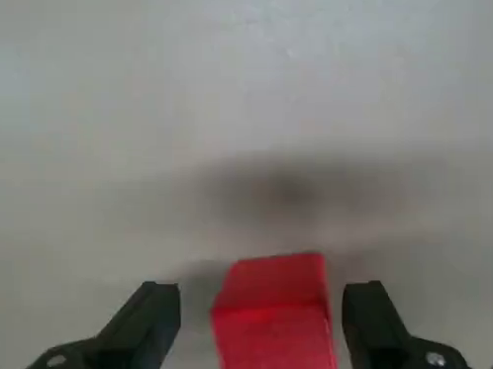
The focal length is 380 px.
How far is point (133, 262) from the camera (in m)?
0.203
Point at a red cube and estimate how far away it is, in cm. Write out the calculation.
Position in the image: (270, 314)
Endpoints: (216, 339), (331, 325)
Apparent size = √((331 - 216)² + (339 - 325)²) = 116 px
Actual size ≈ 4.5 cm
Distance = focal length × actual size / apparent size = 380 × 4.5 / 116 = 14.7 cm
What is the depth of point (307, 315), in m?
0.145
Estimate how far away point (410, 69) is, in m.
0.182
